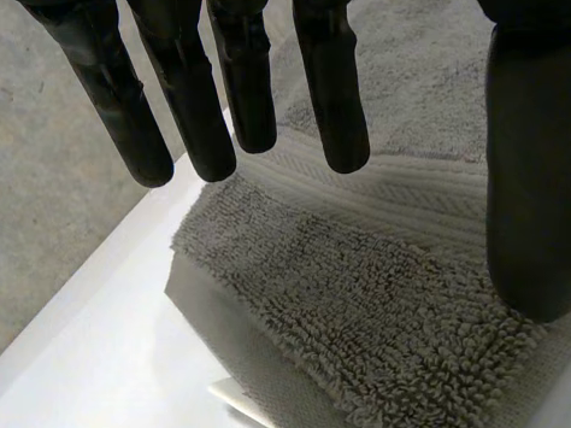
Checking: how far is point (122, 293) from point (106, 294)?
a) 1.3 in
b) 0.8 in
a
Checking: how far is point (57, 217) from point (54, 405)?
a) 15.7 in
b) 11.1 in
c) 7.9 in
b
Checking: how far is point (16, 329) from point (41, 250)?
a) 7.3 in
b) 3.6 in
b
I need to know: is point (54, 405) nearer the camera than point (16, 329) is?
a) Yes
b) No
a
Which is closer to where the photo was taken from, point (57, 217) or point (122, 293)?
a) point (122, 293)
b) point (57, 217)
a
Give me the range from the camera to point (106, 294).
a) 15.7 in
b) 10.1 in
a
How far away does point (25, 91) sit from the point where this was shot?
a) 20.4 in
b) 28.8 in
a
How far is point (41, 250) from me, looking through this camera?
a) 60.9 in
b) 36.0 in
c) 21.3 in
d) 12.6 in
c
